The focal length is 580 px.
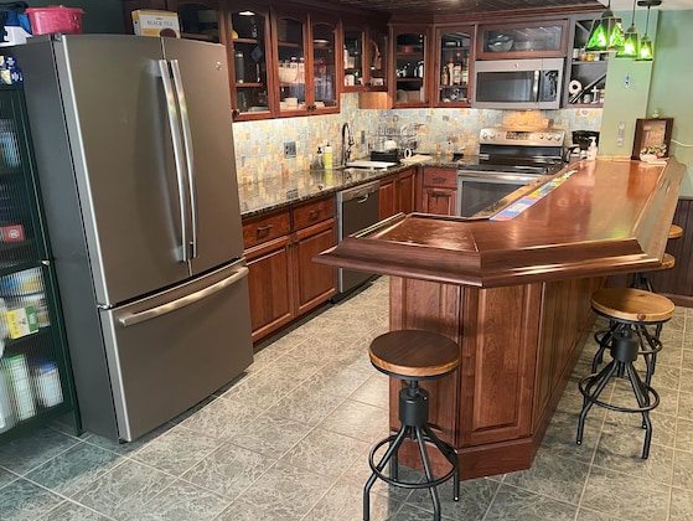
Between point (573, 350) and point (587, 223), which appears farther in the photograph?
point (573, 350)

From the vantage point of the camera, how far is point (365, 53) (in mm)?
5293

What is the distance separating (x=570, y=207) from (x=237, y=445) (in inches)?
78.5

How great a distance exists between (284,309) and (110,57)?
6.63ft

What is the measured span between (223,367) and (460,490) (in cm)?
149

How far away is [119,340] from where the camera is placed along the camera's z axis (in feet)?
8.67

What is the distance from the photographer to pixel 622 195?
3071 mm

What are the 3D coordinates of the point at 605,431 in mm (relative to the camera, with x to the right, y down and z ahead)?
(1299, 855, 2851)

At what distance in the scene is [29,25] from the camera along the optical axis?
2623 mm

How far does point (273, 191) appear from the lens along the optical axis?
4202 millimetres

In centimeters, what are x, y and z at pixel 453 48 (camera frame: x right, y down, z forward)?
(106, -210, 574)

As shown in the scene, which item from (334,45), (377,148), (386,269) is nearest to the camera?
(386,269)

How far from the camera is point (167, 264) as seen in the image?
9.20 feet

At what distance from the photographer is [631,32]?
10.8 feet

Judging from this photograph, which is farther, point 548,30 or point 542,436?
point 548,30

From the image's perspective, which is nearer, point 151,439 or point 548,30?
point 151,439

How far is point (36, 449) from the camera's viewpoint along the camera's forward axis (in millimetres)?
2827

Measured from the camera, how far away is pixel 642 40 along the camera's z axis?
12.4 ft

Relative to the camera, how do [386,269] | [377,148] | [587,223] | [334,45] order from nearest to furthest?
1. [386,269]
2. [587,223]
3. [334,45]
4. [377,148]

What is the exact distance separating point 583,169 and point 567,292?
1619 mm

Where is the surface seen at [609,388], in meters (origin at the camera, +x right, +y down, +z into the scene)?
(1.50, 0.73, 3.25)

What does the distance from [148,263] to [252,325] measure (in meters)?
1.10

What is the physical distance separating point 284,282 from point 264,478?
162cm
